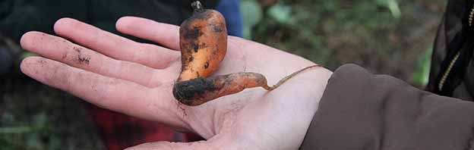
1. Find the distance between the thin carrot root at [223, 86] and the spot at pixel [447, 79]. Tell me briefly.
Somewhere around 14.0 cm.
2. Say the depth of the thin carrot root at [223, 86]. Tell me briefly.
About 48.8 cm.
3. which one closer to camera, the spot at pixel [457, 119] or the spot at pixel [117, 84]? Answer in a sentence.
I'd say the spot at pixel [457, 119].
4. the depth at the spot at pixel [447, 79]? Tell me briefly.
Maybe 51.7 cm.
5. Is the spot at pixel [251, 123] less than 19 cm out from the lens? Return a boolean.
false
